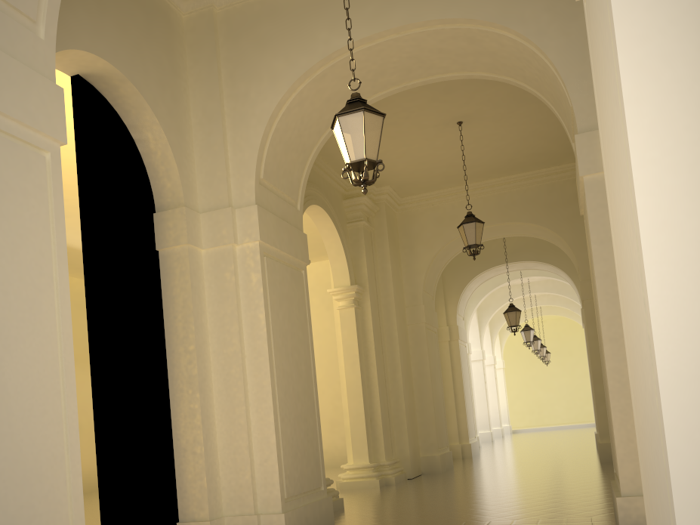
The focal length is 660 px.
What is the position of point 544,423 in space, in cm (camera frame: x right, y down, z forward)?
(1189, 971, 3923)

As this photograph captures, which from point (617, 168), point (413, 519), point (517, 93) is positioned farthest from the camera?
point (517, 93)

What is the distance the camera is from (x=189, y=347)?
24.5 feet

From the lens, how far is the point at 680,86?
2296 mm

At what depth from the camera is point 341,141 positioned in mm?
5918

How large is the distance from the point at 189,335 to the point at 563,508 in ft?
17.1

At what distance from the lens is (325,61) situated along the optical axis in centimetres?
811

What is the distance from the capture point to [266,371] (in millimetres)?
7533

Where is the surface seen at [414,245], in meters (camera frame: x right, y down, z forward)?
(1.54, -0.38, 16.19)

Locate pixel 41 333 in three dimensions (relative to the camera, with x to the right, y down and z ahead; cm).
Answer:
(-207, 47, 442)

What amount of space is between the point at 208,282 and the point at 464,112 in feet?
20.9

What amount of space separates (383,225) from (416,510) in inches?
301

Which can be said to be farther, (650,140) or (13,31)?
(13,31)

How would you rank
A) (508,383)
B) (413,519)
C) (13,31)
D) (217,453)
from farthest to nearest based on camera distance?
(508,383) → (413,519) → (217,453) → (13,31)

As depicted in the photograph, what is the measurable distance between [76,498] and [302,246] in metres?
5.19

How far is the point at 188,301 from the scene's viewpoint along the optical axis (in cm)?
759

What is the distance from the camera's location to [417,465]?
14.7 metres

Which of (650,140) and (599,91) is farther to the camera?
(599,91)

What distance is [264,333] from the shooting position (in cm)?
764

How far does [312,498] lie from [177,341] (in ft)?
8.50

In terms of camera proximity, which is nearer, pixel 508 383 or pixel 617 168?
pixel 617 168

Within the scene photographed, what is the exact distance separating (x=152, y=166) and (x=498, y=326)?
2646 centimetres

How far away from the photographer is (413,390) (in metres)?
15.4
